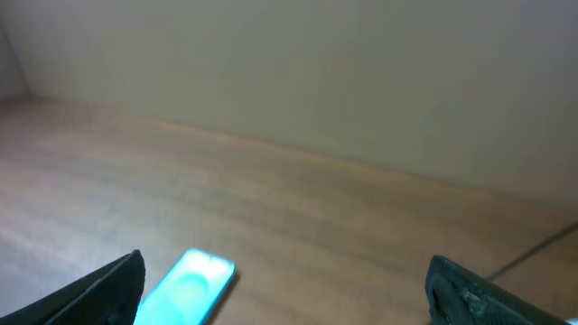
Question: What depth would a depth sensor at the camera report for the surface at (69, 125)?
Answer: 66.1 cm

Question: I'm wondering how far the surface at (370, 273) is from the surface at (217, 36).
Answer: 47.7 cm

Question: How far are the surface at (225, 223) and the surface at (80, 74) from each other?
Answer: 61.9 cm

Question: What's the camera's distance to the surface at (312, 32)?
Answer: 48.1 cm

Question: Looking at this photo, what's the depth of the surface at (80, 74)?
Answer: 72.9 cm

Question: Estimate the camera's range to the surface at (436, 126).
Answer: 48.2 cm

